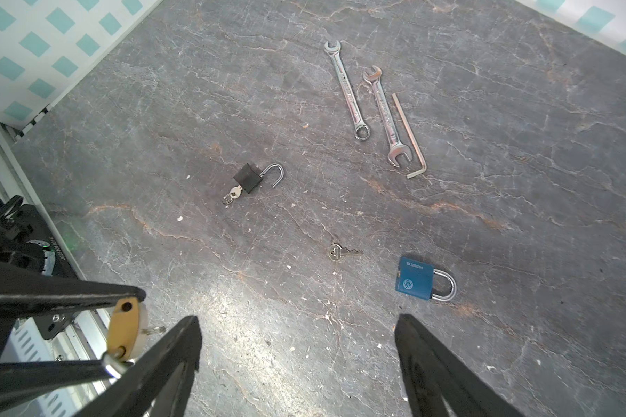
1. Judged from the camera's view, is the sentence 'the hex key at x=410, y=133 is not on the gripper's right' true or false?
False.
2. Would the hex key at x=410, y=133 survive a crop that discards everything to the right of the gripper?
No.
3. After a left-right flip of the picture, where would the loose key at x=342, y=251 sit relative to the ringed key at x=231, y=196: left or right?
Left.
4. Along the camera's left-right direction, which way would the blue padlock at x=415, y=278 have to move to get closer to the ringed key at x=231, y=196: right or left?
Left.
